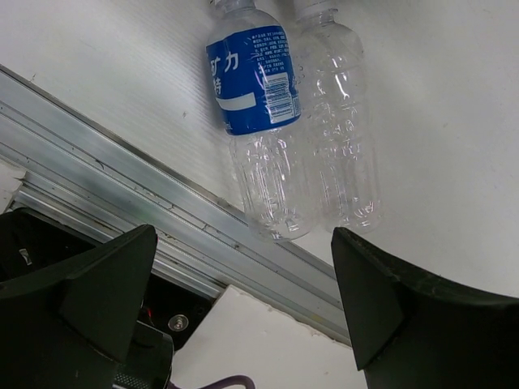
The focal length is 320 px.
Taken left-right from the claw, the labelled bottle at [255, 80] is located 0.6 cm to the right.
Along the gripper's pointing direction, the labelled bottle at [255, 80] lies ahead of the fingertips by 11.9 cm.
